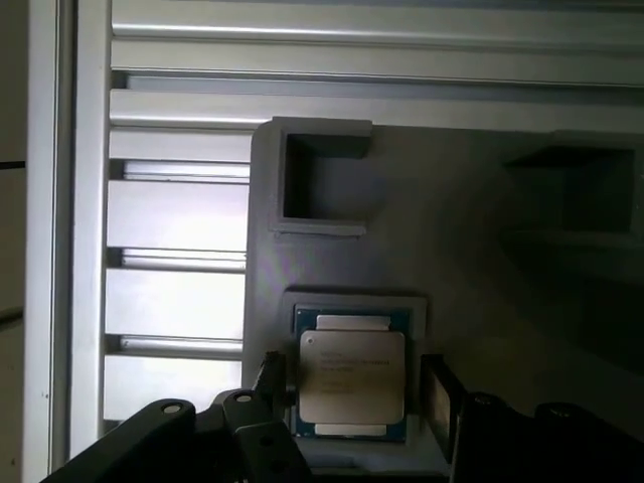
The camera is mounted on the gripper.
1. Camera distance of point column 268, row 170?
approximately 17.0 centimetres
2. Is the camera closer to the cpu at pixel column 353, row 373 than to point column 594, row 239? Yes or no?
no
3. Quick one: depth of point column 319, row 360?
approximately 15.7 centimetres
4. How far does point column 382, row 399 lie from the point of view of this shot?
approximately 15.7 centimetres
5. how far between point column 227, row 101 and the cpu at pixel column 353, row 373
approximately 12.8 centimetres
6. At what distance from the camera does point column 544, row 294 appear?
approximately 17.0 centimetres
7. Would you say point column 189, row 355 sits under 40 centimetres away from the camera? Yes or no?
yes
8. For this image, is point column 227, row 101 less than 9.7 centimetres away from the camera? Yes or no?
no
